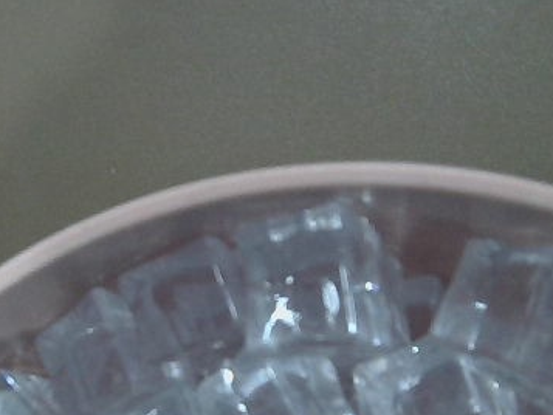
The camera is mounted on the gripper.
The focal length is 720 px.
In camera coordinates, pixel (236, 378) has a depth of 14.1 cm.
In camera coordinates, pixel (268, 140) has a depth of 20.5 cm.
In camera coordinates, pixel (439, 347) has a depth of 14.4 cm.
In camera coordinates, pixel (278, 81) has a depth of 20.6 cm.
In camera coordinates, pixel (350, 370) has a depth of 14.4 cm.
In camera coordinates, pixel (216, 127) has a depth of 20.6 cm.
The distance between the lens and pixel (107, 225) is 16.8 cm.
The actual distance between pixel (268, 140) and pixel (216, 127) is close to 1.5 cm.
